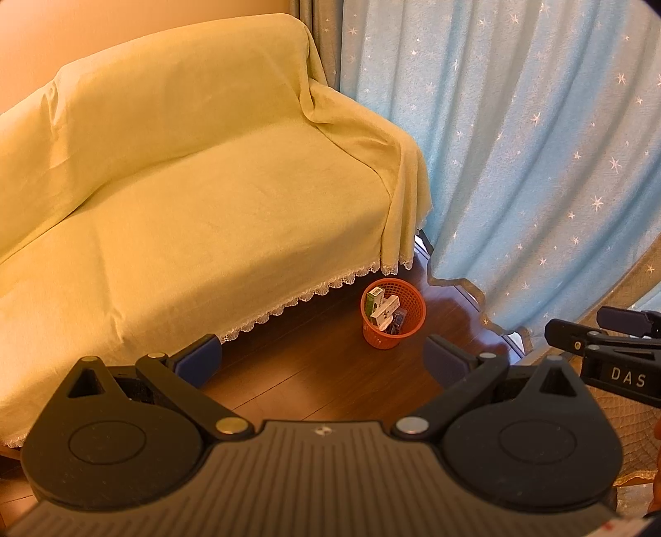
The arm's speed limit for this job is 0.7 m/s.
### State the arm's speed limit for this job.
The arm's speed limit is 0.7 m/s.

### The spot at (202, 274) or the pale yellow cover located at (186, 198), which one's closer?
The spot at (202, 274)

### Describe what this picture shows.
A dark gripper is seen in front of a sofa draped in a yellow cover, with a small basket of little boxes on a wooden floor beside a blue starry curtain.

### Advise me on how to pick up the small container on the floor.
Grip it gently by the rim and keep it upright so the things inside don't spill.

### How far is the spot at (557, 241) from me, looking through this camera?
67.0 cm

### what is distance of the spot at (116, 284) to the camera
58.7 cm

### In this picture, how far from the camera is the green-and-white box located at (375, 298)?
94.8 cm

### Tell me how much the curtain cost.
The photo can't show its price.

